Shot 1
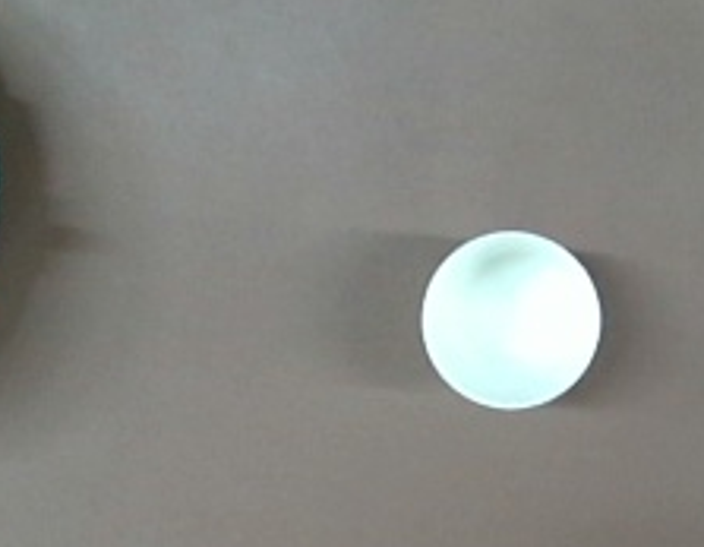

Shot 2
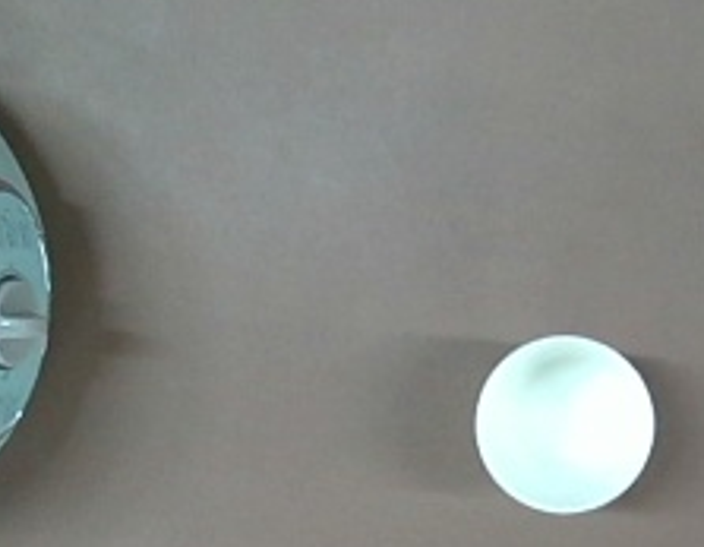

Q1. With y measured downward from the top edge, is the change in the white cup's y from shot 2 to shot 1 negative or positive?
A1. negative

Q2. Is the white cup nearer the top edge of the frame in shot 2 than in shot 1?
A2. no

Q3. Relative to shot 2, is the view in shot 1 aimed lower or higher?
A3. lower

